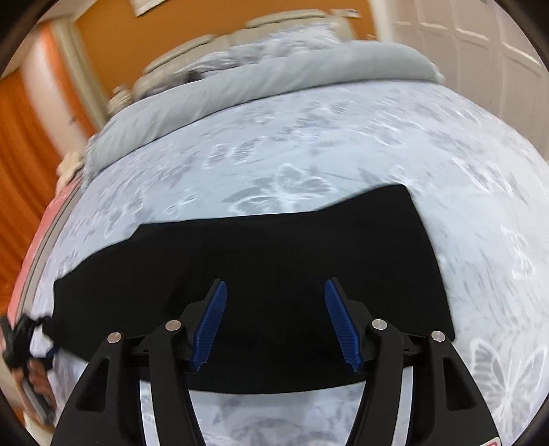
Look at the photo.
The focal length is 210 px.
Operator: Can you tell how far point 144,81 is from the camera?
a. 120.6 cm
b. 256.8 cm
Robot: a.
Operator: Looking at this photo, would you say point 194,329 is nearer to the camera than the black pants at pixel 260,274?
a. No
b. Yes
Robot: b.
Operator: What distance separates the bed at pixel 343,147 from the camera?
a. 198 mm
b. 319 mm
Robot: b.
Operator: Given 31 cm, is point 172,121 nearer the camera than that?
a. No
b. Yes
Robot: a.
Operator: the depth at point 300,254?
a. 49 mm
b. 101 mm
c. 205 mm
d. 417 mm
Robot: c.
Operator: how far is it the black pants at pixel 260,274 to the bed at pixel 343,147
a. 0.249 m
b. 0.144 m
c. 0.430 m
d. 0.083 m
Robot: a.
